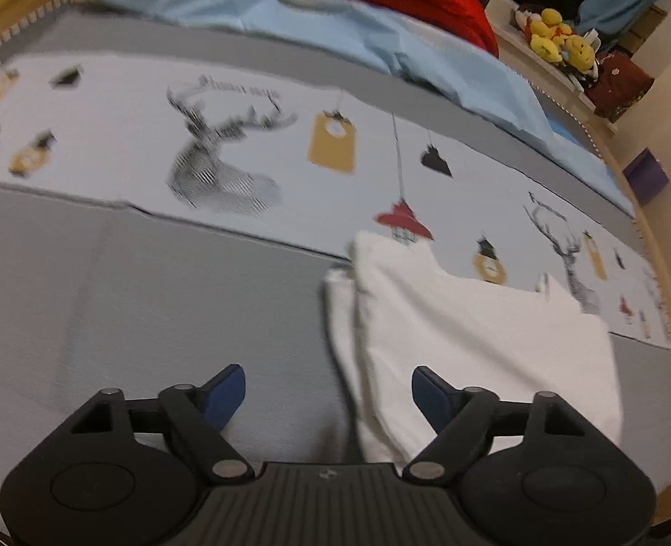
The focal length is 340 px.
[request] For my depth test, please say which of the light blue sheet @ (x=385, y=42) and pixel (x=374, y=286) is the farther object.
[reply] The light blue sheet @ (x=385, y=42)
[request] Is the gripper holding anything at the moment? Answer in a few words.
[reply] no, the jaws are open
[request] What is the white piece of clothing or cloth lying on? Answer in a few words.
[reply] a grey, deer-patterned bed cover
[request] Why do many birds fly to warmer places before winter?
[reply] They migrate to find more food and milder weather.
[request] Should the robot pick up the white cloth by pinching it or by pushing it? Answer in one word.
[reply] Pinching
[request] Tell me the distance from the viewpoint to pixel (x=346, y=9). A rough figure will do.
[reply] Around 56 centimetres
